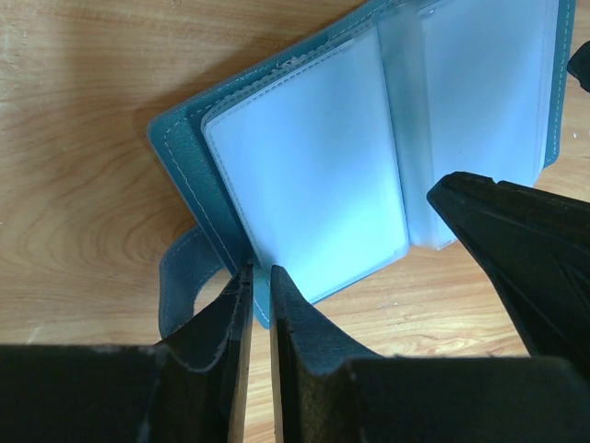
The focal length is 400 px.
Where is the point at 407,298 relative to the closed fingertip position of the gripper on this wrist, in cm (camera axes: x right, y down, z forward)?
(7.1, 2.1, 6.1)

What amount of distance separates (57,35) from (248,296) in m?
0.08

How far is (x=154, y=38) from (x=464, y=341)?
9.69 inches

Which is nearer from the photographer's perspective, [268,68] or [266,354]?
[268,68]

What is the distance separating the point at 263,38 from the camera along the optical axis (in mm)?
115

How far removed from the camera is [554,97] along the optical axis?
16.7cm

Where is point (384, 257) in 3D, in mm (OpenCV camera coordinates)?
(37, 15, 170)

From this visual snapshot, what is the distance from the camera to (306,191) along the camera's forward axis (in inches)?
5.34

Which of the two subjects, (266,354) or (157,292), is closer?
(157,292)

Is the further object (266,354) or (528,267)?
(266,354)

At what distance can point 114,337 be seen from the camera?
5.55 inches

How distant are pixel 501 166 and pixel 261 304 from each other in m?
0.11

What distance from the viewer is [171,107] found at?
11.2 cm

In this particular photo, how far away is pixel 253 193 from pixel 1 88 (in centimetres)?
7.2

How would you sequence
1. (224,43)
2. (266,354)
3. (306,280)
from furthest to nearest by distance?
(266,354) → (306,280) → (224,43)

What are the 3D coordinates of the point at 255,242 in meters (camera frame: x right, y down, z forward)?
(-0.014, 0.007, 0.135)

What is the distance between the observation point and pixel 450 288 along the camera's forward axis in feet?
0.73

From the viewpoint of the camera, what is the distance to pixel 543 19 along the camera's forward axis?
140 millimetres

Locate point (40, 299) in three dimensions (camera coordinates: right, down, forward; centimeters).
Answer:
(-8.2, 2.5, 12.1)

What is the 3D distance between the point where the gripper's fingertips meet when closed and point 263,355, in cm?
5.5

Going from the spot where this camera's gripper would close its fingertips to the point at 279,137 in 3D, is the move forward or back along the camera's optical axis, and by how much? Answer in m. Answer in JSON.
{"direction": "back", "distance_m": 0.028}

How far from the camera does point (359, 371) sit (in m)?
0.03

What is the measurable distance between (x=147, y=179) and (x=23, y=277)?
0.160ft

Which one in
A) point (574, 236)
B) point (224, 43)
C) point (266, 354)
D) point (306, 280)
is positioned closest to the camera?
point (574, 236)

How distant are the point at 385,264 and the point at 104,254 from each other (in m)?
0.11

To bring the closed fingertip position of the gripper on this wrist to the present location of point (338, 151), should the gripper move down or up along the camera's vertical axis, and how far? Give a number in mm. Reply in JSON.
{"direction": "up", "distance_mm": 42}

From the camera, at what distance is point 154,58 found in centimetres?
10.4
